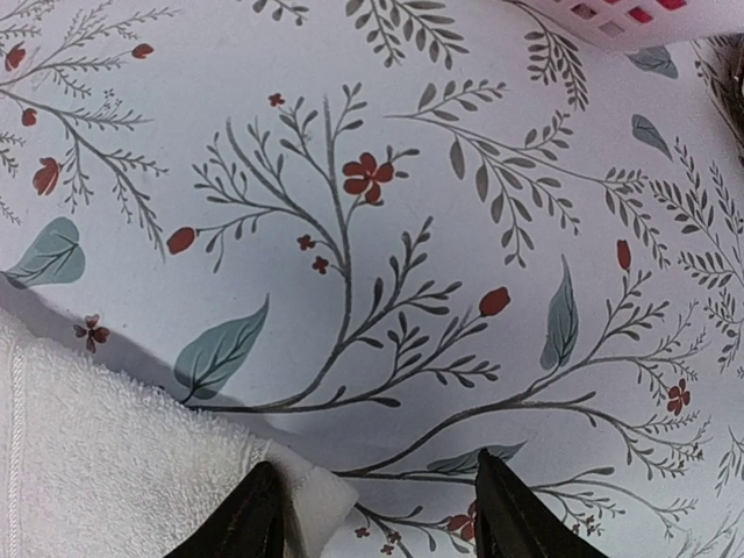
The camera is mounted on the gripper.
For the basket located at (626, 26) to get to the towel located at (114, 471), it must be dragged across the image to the left.
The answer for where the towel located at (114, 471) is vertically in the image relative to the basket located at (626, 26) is down.
